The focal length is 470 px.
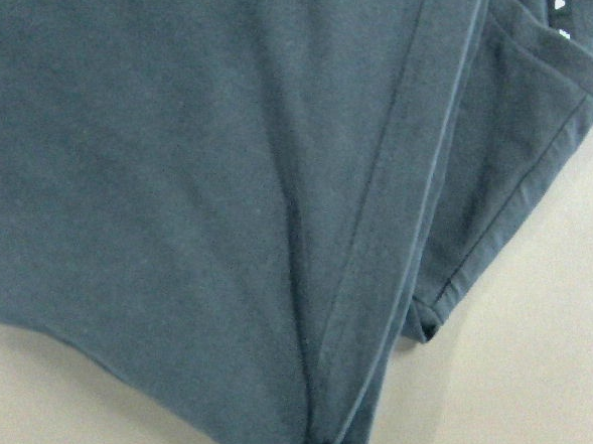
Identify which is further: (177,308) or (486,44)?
(486,44)

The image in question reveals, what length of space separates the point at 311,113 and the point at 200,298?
91mm

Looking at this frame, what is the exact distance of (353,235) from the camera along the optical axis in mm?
185

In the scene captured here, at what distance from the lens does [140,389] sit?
18.2 cm

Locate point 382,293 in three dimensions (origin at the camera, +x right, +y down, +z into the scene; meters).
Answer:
(0.032, 0.027, 0.175)

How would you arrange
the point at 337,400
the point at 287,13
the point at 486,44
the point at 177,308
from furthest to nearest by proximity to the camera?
the point at 486,44, the point at 287,13, the point at 177,308, the point at 337,400

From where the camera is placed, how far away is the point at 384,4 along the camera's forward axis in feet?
0.69

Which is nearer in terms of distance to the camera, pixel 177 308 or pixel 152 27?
pixel 177 308

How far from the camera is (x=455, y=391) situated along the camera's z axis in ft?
0.69

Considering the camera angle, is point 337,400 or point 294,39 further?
point 294,39

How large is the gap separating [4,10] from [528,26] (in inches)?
9.82

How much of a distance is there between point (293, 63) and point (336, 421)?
146 millimetres

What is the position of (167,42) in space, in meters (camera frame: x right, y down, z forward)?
(-0.060, -0.084, 0.216)

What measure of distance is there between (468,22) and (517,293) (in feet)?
0.42

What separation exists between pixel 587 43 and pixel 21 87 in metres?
0.27

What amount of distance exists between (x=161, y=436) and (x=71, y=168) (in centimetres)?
12.5

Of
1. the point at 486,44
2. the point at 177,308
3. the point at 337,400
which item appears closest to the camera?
the point at 337,400

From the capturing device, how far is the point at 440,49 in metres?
0.21

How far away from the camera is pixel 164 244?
0.645 ft

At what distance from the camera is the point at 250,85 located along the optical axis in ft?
0.69

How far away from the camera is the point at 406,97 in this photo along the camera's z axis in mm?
204

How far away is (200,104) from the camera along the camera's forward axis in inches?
8.26

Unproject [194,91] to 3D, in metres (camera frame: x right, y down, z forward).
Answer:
(-0.046, -0.060, 0.211)
